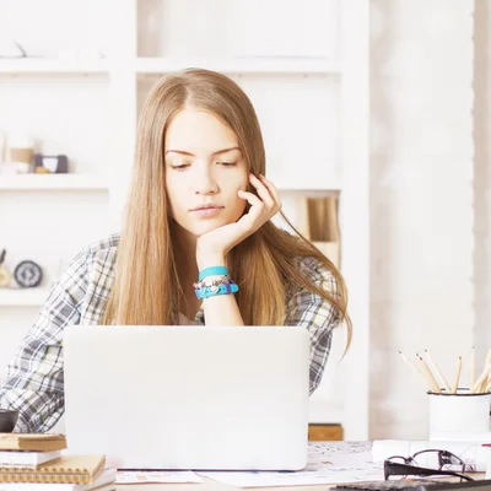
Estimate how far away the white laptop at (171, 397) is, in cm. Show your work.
Endpoints: (65, 397), (309, 397)
Physical size ≈ 29.9 cm
Size in pixels = 309 - 65 = 244 px
Focal length ≈ 1700 px
Depth = focal length * physical size / size in pixels = 1700 * 29.9 / 244 = 208.3 cm
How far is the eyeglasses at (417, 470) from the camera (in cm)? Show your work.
Endpoints: (383, 464), (465, 465)
Physical size ≈ 10.3 cm
Size in pixels = sqrt((465 - 383)^2 + (465 - 464)^2) = 82 px
Depth = focal length * physical size / size in pixels = 1700 * 10.3 / 82 = 213.5 cm
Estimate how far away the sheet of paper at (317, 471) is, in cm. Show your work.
Endpoints: (198, 473), (381, 464)
Physical size ≈ 22.8 cm
Size in pixels = sqrt((381 - 198)^2 + (473 - 464)^2) = 183 px
Depth = focal length * physical size / size in pixels = 1700 * 22.8 / 183 = 211.8 cm
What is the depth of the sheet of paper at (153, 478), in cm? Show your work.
Endpoints: (115, 477), (200, 477)
Physical size ≈ 10.4 cm
Size in pixels = 200 - 115 = 85 px
Depth = focal length * physical size / size in pixels = 1700 * 10.4 / 85 = 208.0 cm
